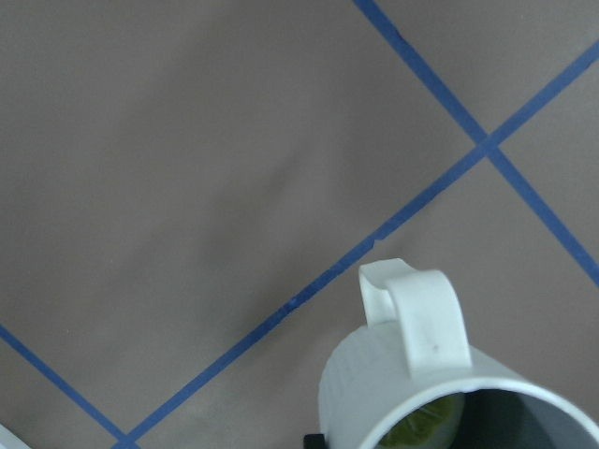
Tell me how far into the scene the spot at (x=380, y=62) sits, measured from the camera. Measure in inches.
Around 11.6 inches
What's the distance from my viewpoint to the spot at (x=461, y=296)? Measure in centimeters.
Around 33.2 centimeters
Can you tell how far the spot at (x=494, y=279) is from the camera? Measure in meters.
Around 0.326 meters
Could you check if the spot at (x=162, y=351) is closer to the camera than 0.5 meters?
Yes
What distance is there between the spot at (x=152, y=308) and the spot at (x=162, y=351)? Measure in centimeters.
Around 3.9 centimeters
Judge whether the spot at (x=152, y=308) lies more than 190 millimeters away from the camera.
Yes
